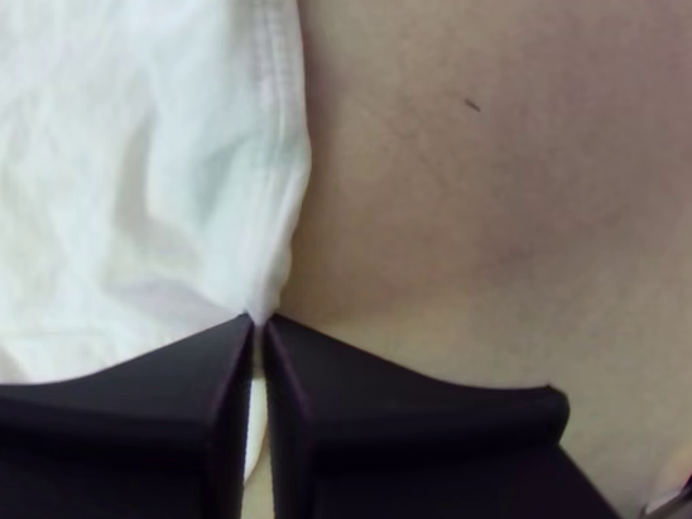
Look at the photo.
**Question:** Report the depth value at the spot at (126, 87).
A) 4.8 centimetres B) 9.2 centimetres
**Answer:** B

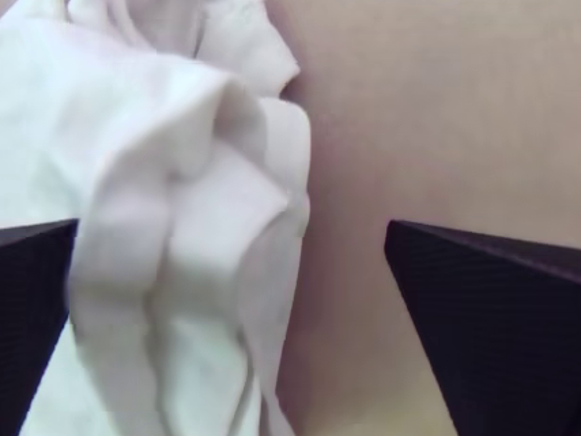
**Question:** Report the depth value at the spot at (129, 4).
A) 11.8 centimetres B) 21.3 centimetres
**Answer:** A

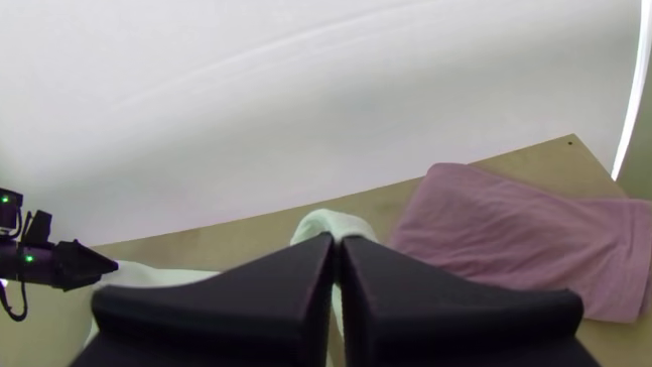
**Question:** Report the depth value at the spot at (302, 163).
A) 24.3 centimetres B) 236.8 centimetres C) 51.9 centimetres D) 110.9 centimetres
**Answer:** C

